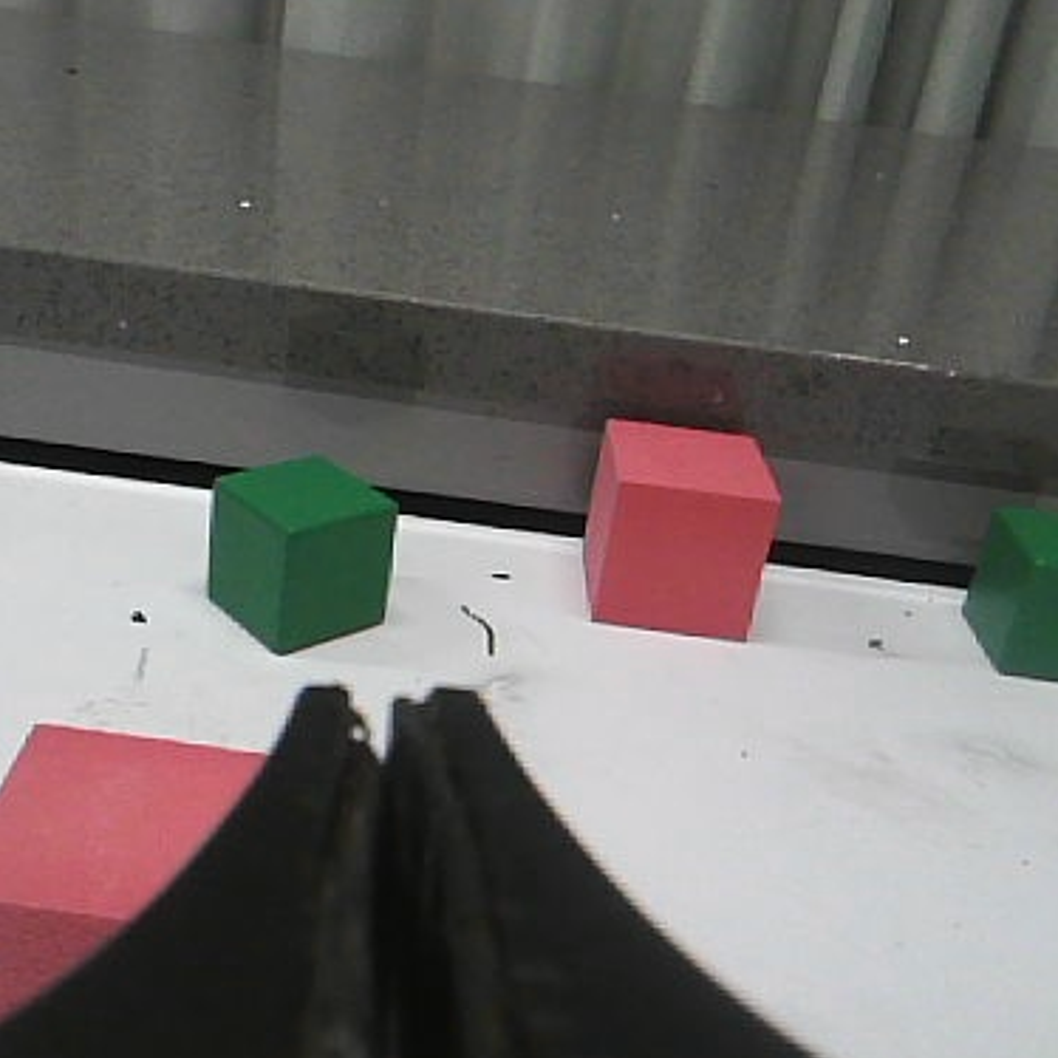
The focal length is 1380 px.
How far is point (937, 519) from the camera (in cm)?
57.9
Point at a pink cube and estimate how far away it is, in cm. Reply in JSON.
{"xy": [77, 858], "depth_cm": 28.9}
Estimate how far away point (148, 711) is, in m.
0.44
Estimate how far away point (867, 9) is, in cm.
110.7
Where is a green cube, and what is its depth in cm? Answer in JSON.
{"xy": [304, 555], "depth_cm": 46.8}
